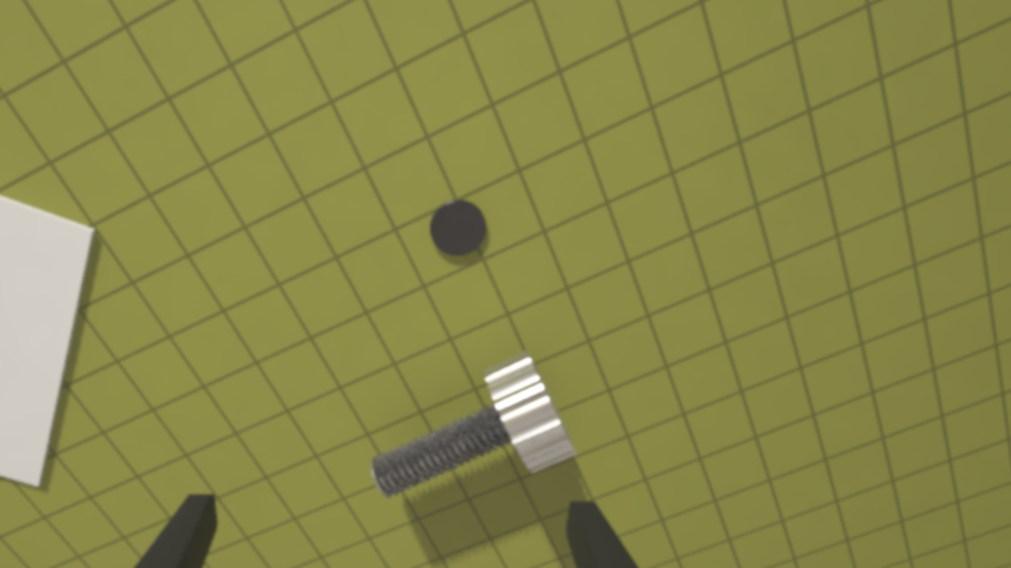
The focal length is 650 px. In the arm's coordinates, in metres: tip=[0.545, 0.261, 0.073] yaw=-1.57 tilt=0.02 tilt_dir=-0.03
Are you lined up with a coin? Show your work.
Coin: pixel (458, 227)
Where the gripper would land: (397, 339)
Gap right in the picture ≈ 0.019 m
Gap up in the picture ≈ 0.042 m
Picture right, in the arm's axes = (cos(yaw), sin(yaw)) = (cos(-1.57), sin(-1.57)) = (0.001, -1.000)
Picture up, in the arm's axes = (-sin(yaw), cos(yaw)) = (1.000, 0.001)
Move = gap right × picture right + gap up × picture up = 0.019 × (0.001, -1.000) + 0.042 × (1.000, 0.001) = (0.042, -0.019) m
Goal = tip + move = (0.545, 0.261) + (0.042, -0.019) = (0.587, 0.242) m
Length of the move = √(0.042² + (-0.019)²) = 0.046 m
Lined up (within 0.02 m)? 0.046 ≥ 0.02, so no
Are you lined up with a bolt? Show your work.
Bolt: pixel (483, 432)
Where the gripper would land: (397, 339)
Gap right in the picture ≈ 0.029 m
Gap up in the picture ≈ -0.021 m
Picture right, in the arm's axes = (cos(yaw), sin(yaw)) = (cos(-1.57), sin(-1.57)) = (0.001, -1.000)
Picture up, in the arm's axes = (-sin(yaw), cos(yaw)) = (1.000, 0.001)
Move = gap right × picture right + gap up × picture up = 0.029 × (0.001, -1.000) + (-0.021) × (1.000, 0.001) = (-0.021, -0.029) m
Goal = tip + move = (0.545, 0.261) + (-0.021, -0.029) = (0.524, 0.232) m
Length of the move = √((-0.021)² + (-0.029)²) = 0.036 m
Lined up (within 0.02 m)? 0.036 ≥ 0.02, so no
